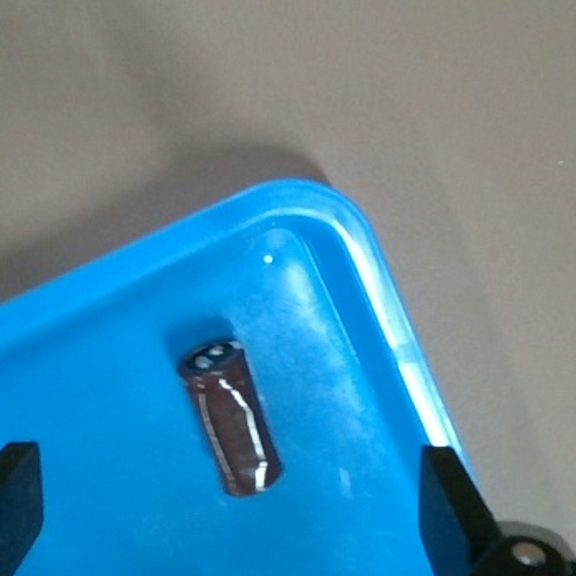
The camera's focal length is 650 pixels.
1. L/R offset to the capacitor at (229, 414) from the tips in cm?
0.6 centimeters to the left
